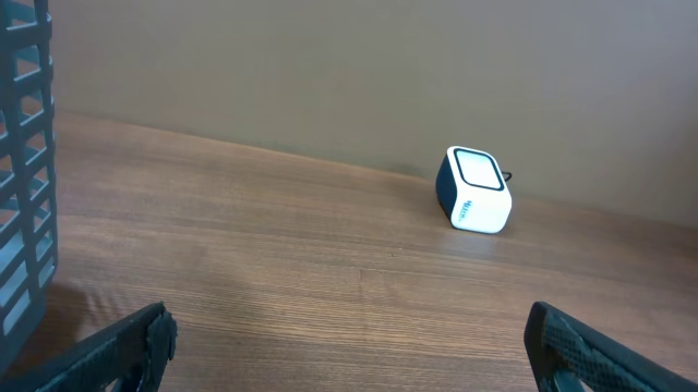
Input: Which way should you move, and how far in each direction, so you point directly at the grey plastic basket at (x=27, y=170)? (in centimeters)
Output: Left by 17.4 centimeters, up by 0.2 centimeters
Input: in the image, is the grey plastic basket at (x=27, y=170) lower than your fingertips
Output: No
